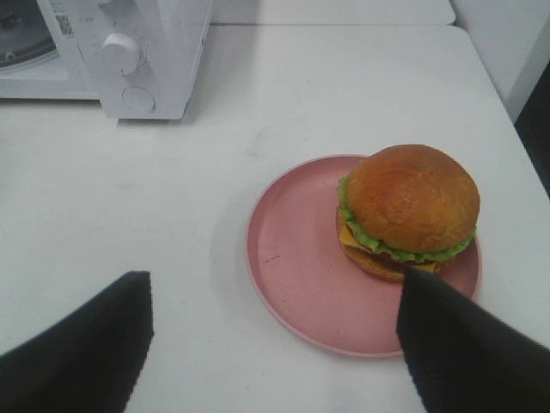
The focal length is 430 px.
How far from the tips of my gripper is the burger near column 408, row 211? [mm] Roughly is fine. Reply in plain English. Right now, the burger near column 408, row 211 is 227mm from the gripper tips.
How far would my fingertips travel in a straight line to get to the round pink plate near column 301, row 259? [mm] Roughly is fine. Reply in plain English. The gap from the gripper tips to the round pink plate near column 301, row 259 is around 286mm.
